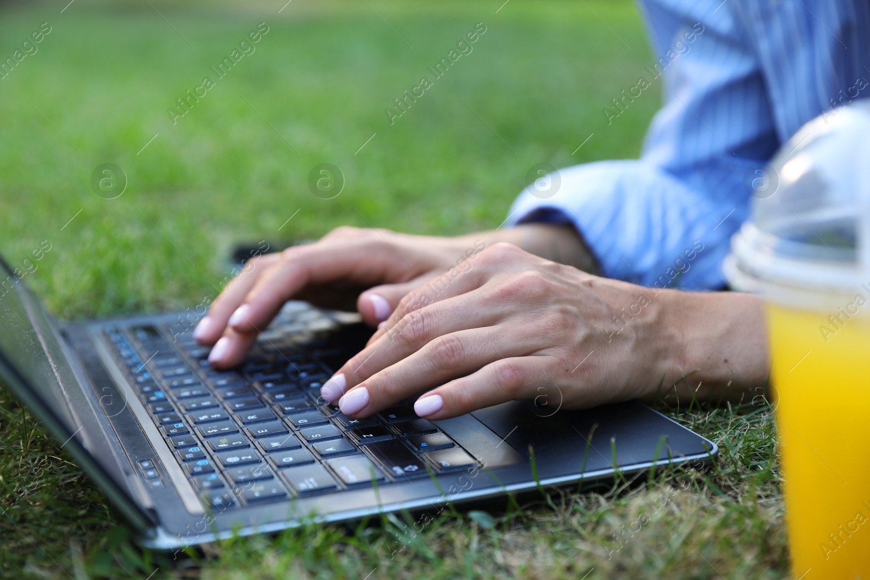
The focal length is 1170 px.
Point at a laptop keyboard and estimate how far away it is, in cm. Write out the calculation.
Location: (272, 417)
Edge pixels: (123, 367), (472, 466)
Size in the image = √((472 − 123)² + (466 − 367)²) = 363 px
True size ≈ 20.2 cm
Distance = focal length × true size / size in the image = 1170 × 20.2 / 363 = 65.1 cm
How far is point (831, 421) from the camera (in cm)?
50.9
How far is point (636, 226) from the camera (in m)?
0.934
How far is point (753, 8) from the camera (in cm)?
93.4
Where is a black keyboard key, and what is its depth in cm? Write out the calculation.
Location: (398, 460)
Edge pixels: (369, 445), (426, 475)
Size in the image = √((426 − 369)² + (475 − 445)²) = 64 px
True size ≈ 3.3 cm
Distance = focal length × true size / size in the image = 1170 × 3.3 / 64 = 60.3 cm
